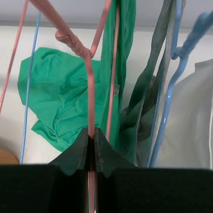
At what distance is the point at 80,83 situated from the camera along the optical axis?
1.847ft

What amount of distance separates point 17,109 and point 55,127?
0.582 ft

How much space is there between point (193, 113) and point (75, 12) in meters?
0.49

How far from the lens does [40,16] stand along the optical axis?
63.8 cm

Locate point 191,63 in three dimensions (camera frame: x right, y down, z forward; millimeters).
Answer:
(250, -127, 562)

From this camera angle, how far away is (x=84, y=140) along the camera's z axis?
0.11 metres

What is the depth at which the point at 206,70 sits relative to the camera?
1.034 feet

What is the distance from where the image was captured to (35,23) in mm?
674

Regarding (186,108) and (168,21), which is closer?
(168,21)

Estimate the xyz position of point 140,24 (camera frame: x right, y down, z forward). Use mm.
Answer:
(109, -268, 613)

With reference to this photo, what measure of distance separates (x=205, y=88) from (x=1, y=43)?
0.70 m

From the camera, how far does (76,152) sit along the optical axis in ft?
0.30

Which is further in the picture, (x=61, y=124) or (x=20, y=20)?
(x=20, y=20)

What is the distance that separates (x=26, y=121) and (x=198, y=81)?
0.49m

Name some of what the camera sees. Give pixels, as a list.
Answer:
- pink hanger (90, 90)

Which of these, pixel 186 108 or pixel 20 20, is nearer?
pixel 186 108

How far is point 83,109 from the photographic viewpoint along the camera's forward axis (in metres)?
0.50

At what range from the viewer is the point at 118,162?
0.08 meters
